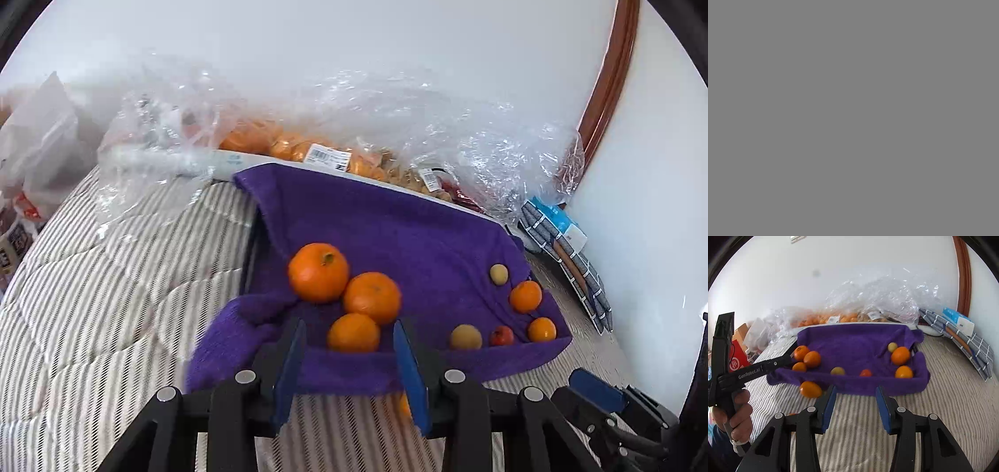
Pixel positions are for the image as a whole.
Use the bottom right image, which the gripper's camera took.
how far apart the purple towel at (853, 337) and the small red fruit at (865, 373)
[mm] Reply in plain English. In the real scene, the purple towel at (853, 337) and the small red fruit at (865, 373) are separated by 162 mm, point to point.
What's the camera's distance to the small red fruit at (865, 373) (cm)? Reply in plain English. The small red fruit at (865, 373) is at a depth of 19.6 cm.
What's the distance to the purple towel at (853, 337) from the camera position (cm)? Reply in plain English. Relative to the camera, the purple towel at (853, 337) sits at a depth of 32.9 cm.
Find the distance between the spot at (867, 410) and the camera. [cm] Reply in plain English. From the lens, the spot at (867, 410) is about 16.7 cm away.
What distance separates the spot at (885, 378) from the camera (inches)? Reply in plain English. The camera sees the spot at (885, 378) at a depth of 6.6 in.
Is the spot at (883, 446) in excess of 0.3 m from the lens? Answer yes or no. No.
